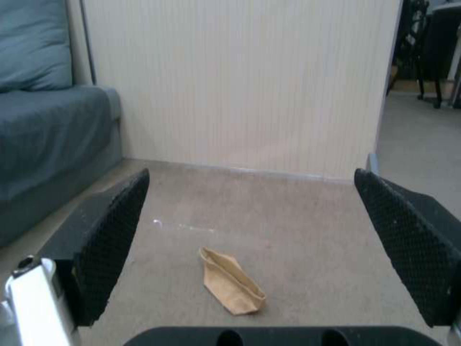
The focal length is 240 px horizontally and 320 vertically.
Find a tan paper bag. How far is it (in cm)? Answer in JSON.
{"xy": [230, 279], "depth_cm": 58.8}
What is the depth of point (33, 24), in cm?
97.0
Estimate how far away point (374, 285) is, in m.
0.60
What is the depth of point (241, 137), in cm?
110.9
